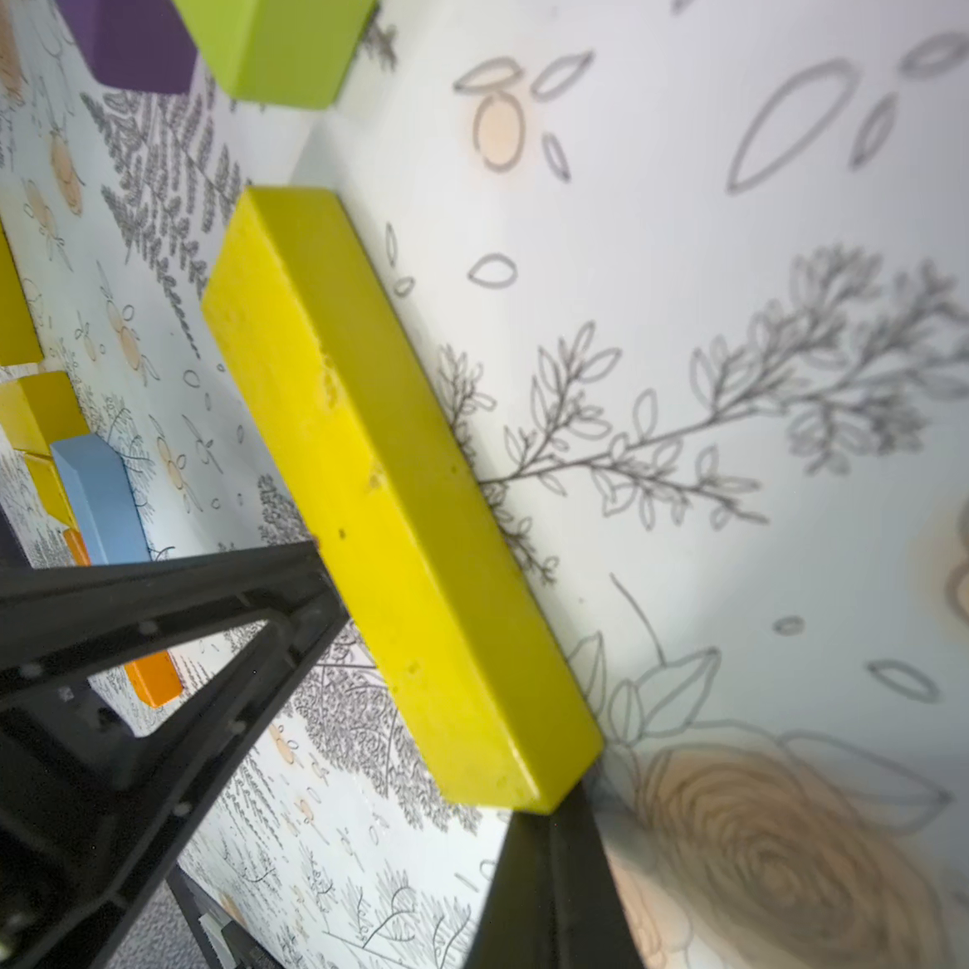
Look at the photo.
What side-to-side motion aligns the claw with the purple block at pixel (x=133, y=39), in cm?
Left 6.7 centimetres
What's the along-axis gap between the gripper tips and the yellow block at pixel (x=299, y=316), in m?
0.014 metres
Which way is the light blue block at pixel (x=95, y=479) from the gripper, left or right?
Left
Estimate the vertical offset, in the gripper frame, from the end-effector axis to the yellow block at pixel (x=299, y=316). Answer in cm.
Up 7.3 centimetres
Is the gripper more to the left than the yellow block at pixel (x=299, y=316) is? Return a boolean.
False
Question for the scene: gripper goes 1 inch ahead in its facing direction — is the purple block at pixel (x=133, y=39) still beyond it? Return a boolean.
True
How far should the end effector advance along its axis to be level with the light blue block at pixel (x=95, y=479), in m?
0.123 metres
